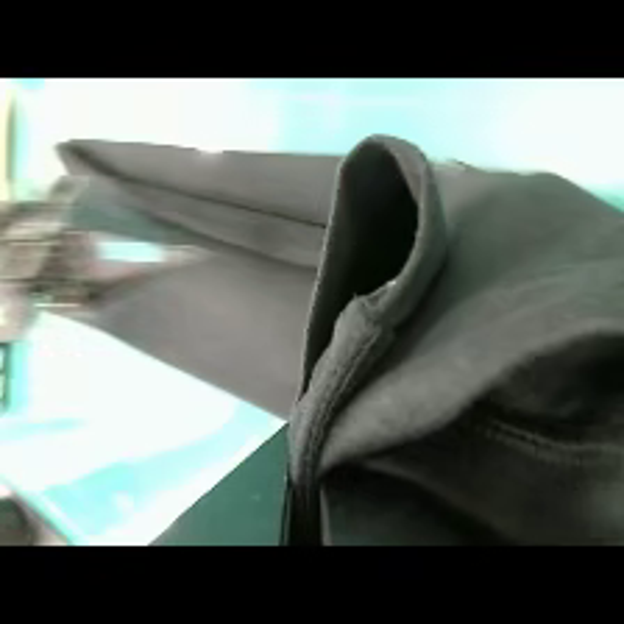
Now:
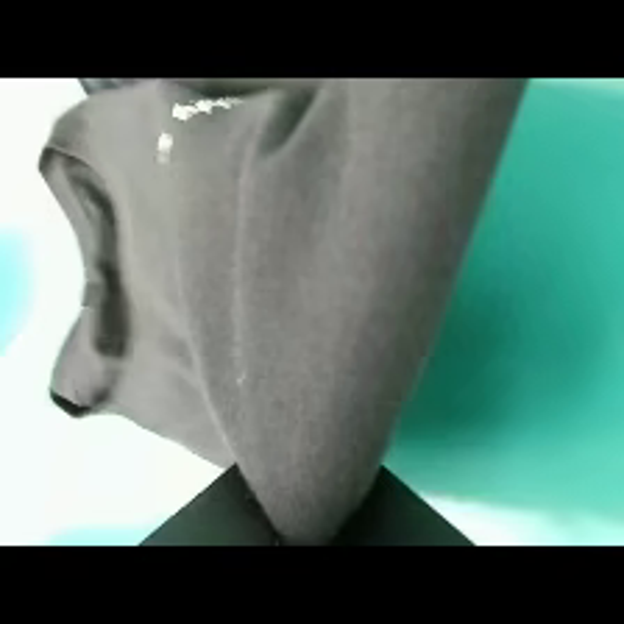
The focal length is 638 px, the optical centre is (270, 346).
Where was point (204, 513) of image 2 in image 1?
on the gripper
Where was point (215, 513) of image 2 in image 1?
on the gripper
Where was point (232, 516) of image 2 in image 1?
on the gripper
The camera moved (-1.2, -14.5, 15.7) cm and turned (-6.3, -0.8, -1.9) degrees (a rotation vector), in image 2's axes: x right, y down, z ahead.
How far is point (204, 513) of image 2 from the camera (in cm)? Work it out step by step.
Same point in image 1: it moves with the camera, so can't triangulate
Depth ≈ 11.6 cm
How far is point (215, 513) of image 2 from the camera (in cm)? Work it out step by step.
Same point in image 1: it moves with the camera, so can't triangulate
Depth ≈ 11.5 cm
